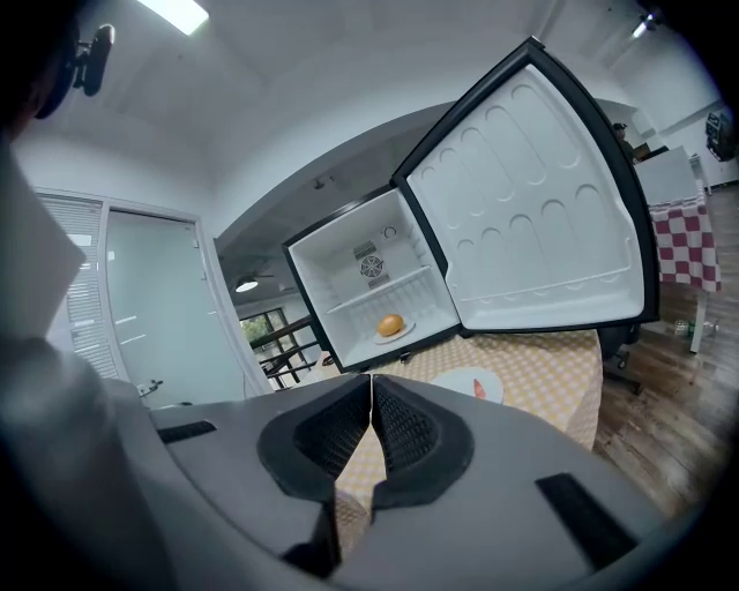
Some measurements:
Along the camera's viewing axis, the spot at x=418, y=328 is 0.545 m out.
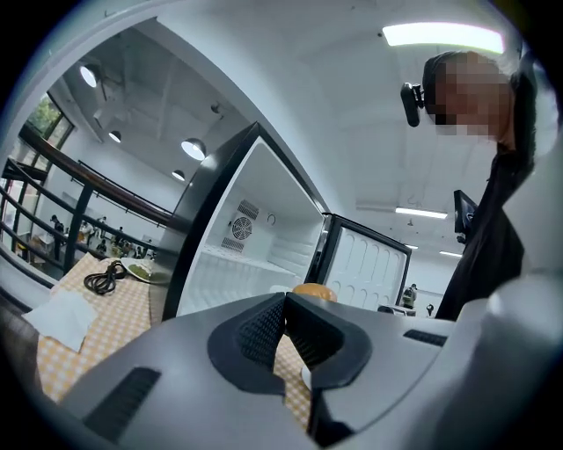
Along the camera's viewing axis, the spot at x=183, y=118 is 1.937 m out.
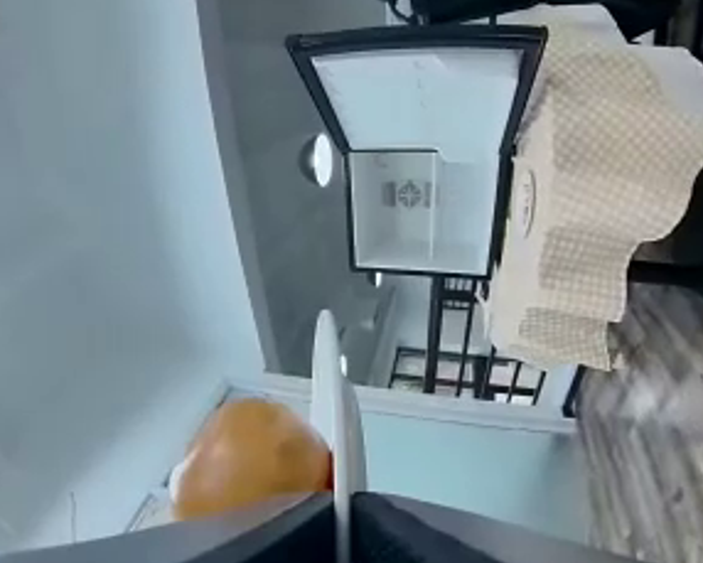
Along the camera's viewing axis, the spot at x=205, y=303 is 2.603 m out.
